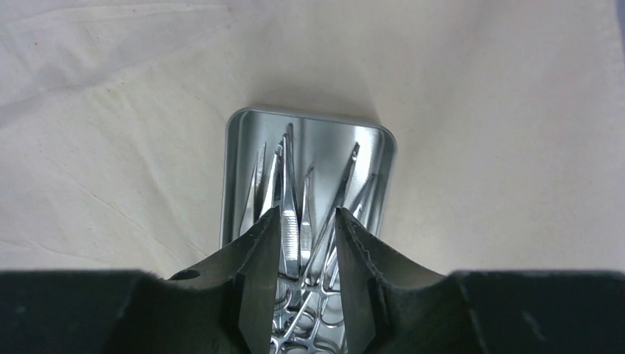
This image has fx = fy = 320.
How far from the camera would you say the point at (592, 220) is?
20.1 cm
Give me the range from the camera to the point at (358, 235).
10.5 cm
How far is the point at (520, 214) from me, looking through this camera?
20.0 cm
